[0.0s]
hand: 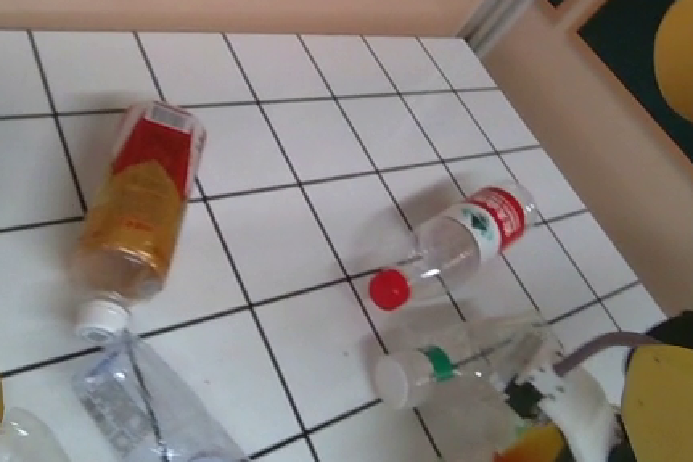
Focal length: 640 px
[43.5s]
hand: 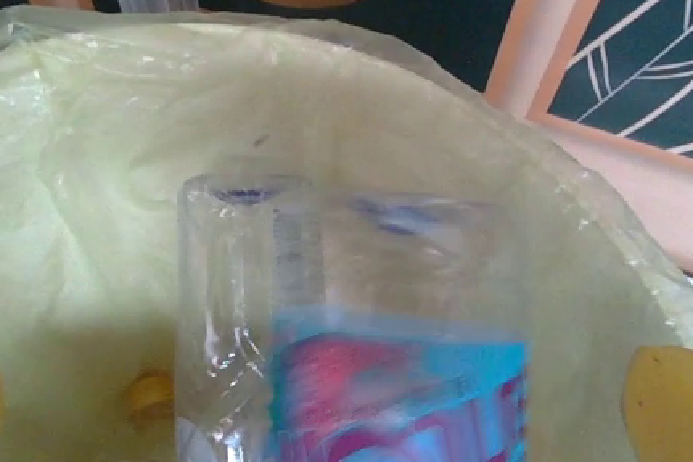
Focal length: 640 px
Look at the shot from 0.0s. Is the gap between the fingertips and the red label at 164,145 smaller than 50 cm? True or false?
true
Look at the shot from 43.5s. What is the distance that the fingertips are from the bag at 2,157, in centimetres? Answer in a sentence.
The bag at 2,157 lies roughly 15.4 cm from the fingertips.
